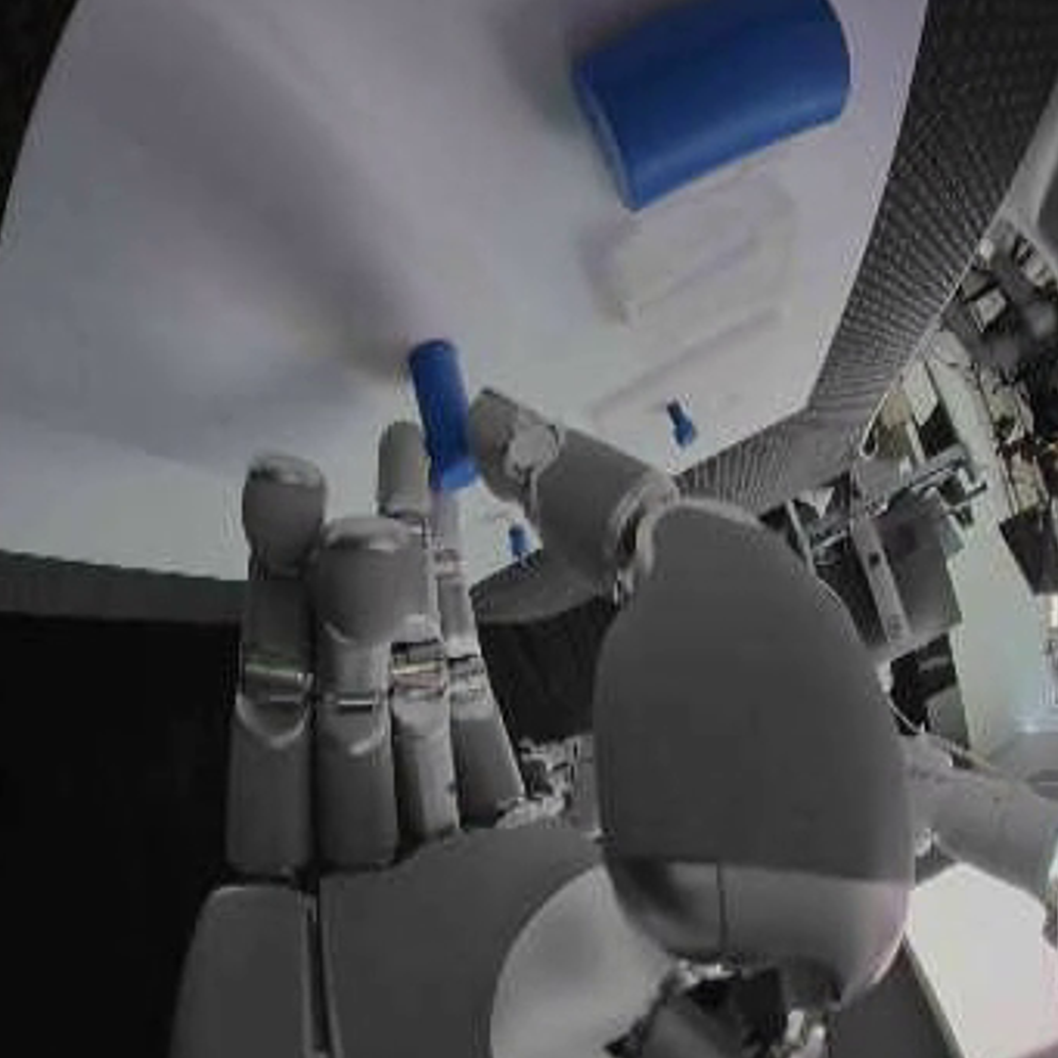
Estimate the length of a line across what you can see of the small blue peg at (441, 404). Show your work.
Actual span ≈ 4.2 cm
Edges: (430, 343), (458, 489)
Apparent span = √((458 - 430)² + (489 - 343)²) = 149 px
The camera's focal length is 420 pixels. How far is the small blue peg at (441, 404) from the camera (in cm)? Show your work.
Depth = focal length · actual span / apparent span = 420 · 4.2 / 149 = 11.8 cm
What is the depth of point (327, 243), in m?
0.09
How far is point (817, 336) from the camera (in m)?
0.20
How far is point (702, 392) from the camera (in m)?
0.22
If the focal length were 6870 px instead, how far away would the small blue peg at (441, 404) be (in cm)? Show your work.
Depth = focal length · actual span / apparent span = 6870 · 4.2 / 149 = 193.7 cm
